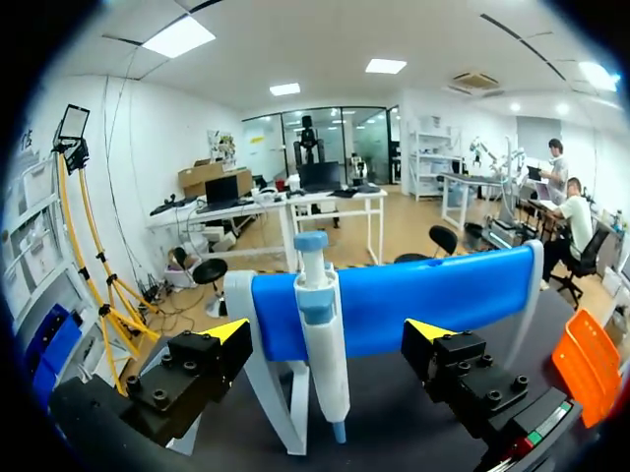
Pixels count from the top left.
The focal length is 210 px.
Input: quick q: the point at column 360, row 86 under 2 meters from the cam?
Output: no
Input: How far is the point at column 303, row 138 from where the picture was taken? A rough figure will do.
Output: around 2.6 meters
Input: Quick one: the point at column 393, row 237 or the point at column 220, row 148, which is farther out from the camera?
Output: the point at column 220, row 148
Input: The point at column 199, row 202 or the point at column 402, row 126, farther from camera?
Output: the point at column 402, row 126
